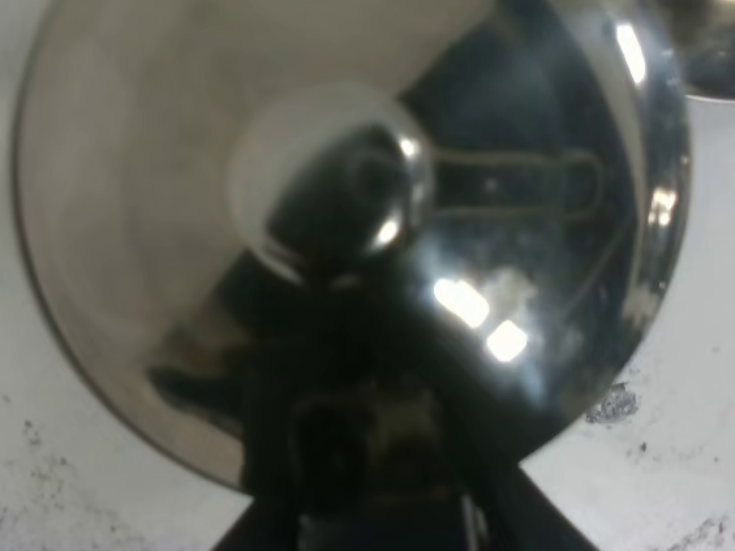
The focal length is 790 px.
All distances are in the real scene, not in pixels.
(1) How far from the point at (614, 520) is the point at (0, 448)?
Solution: 13.0 cm
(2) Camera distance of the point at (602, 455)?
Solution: 16.6 cm
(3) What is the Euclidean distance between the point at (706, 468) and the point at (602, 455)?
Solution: 2.1 cm
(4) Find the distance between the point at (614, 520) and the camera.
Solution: 16.6 cm
